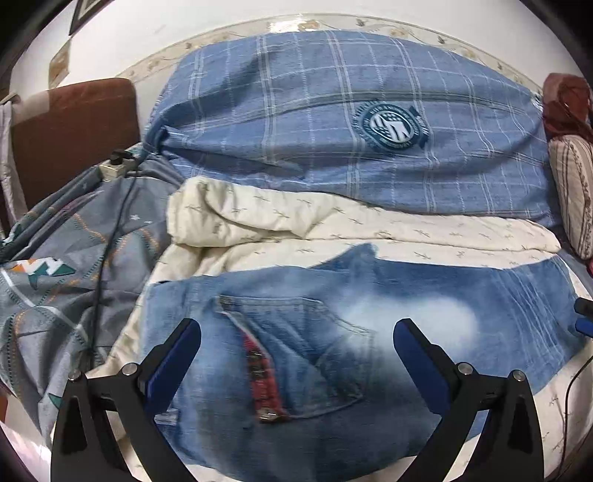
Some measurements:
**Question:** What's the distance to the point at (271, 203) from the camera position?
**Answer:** About 36.9 cm

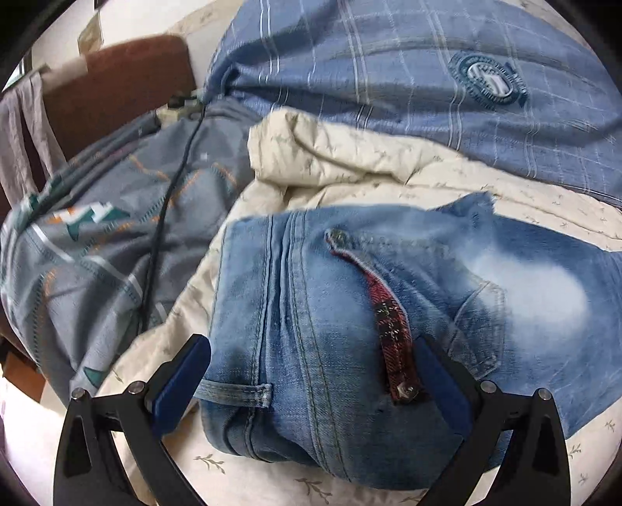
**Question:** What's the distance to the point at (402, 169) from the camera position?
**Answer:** About 29.2 cm

